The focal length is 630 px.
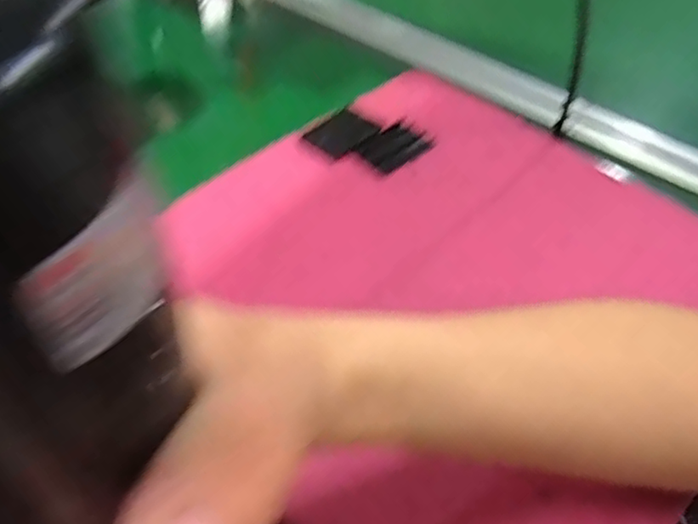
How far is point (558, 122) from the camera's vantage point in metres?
0.480

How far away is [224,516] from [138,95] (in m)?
0.439

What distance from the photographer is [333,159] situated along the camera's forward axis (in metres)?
0.431

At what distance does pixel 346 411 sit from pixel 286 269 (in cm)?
21.8

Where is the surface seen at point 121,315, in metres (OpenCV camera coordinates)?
(-0.026, 0.006, 0.073)

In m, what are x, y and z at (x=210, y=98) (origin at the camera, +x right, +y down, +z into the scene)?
(-0.113, -0.133, 0.514)

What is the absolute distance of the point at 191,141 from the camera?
0.477 metres

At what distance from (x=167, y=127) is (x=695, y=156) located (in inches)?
15.33

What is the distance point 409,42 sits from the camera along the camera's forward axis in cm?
55.7

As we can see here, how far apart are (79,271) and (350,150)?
0.374 meters

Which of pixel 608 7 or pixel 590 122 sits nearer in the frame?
pixel 590 122

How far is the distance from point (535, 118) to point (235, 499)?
45.3 centimetres

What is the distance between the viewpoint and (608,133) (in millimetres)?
475

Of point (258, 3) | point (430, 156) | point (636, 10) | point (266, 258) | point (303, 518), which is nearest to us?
point (303, 518)

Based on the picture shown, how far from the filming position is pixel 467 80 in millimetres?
526

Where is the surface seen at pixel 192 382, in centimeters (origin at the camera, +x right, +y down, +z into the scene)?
(-2.4, 1.9, 9.9)

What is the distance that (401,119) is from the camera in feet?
1.504

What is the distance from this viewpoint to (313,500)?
27.7 cm

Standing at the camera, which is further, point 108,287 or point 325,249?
point 325,249

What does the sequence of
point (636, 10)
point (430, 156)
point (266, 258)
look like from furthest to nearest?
point (636, 10)
point (430, 156)
point (266, 258)

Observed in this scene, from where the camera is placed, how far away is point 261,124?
486 millimetres

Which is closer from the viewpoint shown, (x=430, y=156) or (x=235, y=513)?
(x=235, y=513)
